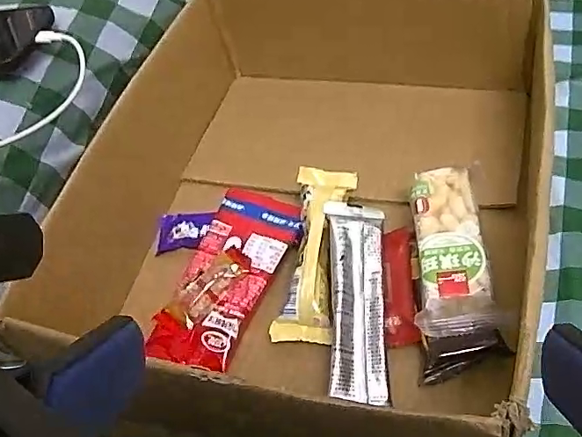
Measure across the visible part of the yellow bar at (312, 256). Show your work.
Actual size ≈ 11.7 cm
Edges: (297, 341), (329, 170)
Size in pixels = √((329 − 297)² + (341 − 170)²) = 174 px
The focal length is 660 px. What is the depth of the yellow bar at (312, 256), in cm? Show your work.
Distance from the camera = focal length × actual size / size in pixels = 660 × 11.7 / 174 = 44.4 cm
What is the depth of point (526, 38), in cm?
49.0
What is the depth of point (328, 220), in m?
0.42
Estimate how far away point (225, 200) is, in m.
0.46
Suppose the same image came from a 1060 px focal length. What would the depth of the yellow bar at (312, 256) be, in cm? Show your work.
Distance from the camera = focal length × actual size / size in pixels = 1060 × 11.7 / 174 = 71.3 cm
